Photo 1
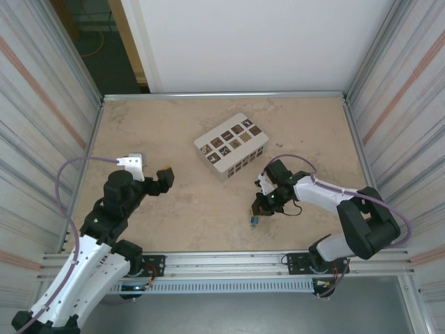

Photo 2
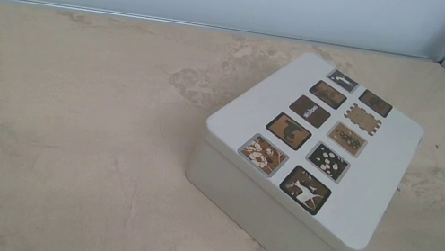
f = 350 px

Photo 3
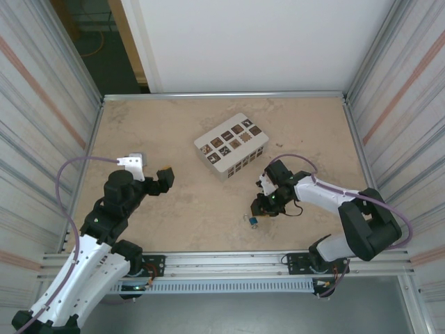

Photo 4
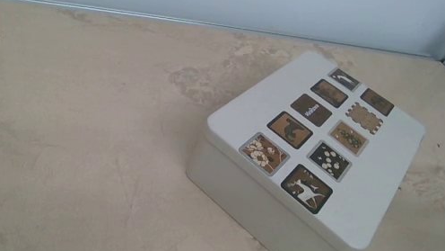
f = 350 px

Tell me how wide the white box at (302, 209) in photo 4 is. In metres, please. For the white box at (302, 209) in photo 4, the width is 0.178 m.
